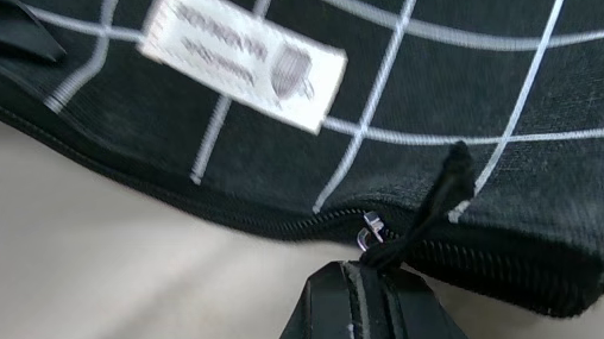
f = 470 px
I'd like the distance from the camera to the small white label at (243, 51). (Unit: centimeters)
Its depth is about 12 cm.
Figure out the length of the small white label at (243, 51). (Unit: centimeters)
It measures roughly 5 cm.
